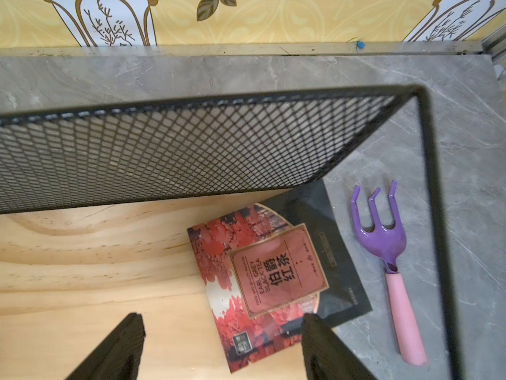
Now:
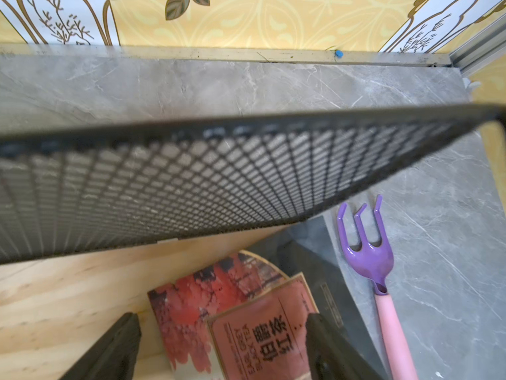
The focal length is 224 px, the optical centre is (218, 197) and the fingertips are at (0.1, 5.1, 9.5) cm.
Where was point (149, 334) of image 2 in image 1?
[188, 261]
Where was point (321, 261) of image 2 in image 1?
[320, 216]
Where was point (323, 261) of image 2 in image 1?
[322, 216]
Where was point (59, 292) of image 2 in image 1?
[126, 227]
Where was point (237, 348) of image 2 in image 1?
[251, 275]
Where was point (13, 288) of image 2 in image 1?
[96, 222]
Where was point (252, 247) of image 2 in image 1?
[265, 202]
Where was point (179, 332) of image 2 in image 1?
[209, 260]
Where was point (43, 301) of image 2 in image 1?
[115, 232]
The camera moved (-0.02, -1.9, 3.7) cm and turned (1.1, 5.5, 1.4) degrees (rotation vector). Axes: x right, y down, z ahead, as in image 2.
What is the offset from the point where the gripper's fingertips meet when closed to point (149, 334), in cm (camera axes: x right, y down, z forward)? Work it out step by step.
Match in image 1: (188, 261)
Lens distortion: small
Corrected for the turn = (188, 261) rotated by (-1.1, -5.5, -1.4) degrees = (167, 268)
Parallax in y = 268 − 334 = -66 px
Pixels from centre = 268 − 197 = 71 px
Depth = (focal length × move down − pixels from centre × move ahead) ÷ parallax = (224 × (-1.9) − 71 × 3.7) ÷ (-66) = (-425.6 − 262.7) ÷ (-66) = -688.3 ÷ (-66) = 10.4 cm
Right of the camera ≈ -3.2 cm
Down from the camera ≈ 6.0 cm
From the fingertips = (right, down, depth) − fingertips = (-3.2, 6.0, 10.4) − (0.1, 5.1, 9.5) = (-3.3, 0.9, 0.9) cm
Would the fingertips close on that exact spot? maybe
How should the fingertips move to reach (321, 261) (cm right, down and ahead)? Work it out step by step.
Match in image 1: (320, 216)
Lens distortion: small
Corrected for the turn = (320, 216) rotated by (-1.1, -5.5, -1.4) degrees = (296, 217)
Parallax in y = 217 − 261 = -44 px
Pixels from centre = 217 − 197 = 20 px
Depth = (focal length × move down − pixels from centre × move ahead) ÷ parallax = (224 × (-1.9) − 20 × 3.7) ÷ (-44) = (-425.6 − 74) ÷ (-44) = -499.6 ÷ (-44) = 11.4 cm
Right of the camera ≈ 5.2 cm
Down from the camera ≈ 3.0 cm
From the fingertips = (right, down, depth) − fingertips = (5.2, 3.0, 11.4) − (0.1, 5.1, 9.5) = (5.1, -2.1, 1.9) cm
Would the fingertips close on that exact spot? no
